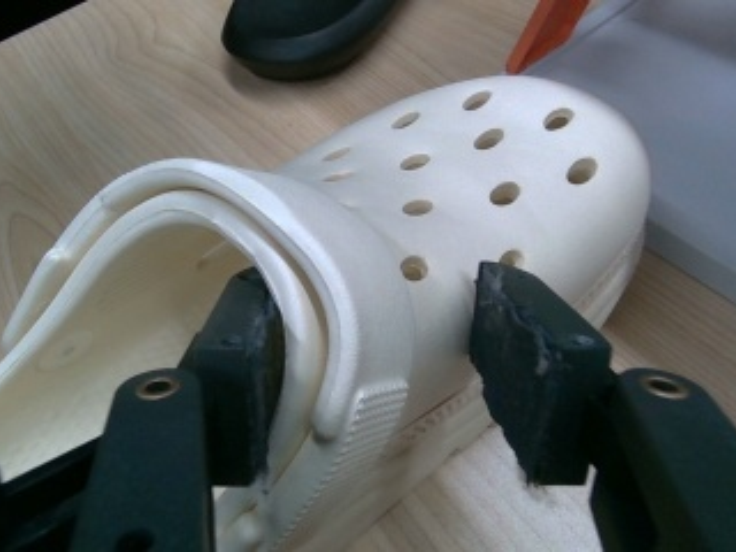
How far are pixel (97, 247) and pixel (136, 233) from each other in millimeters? about 27 millimetres
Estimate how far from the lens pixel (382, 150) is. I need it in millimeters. about 137 millimetres
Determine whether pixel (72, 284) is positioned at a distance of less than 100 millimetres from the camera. no
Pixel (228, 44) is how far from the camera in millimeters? about 259 millimetres
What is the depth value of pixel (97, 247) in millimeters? about 123 millimetres
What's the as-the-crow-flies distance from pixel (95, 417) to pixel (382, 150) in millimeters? about 114 millimetres
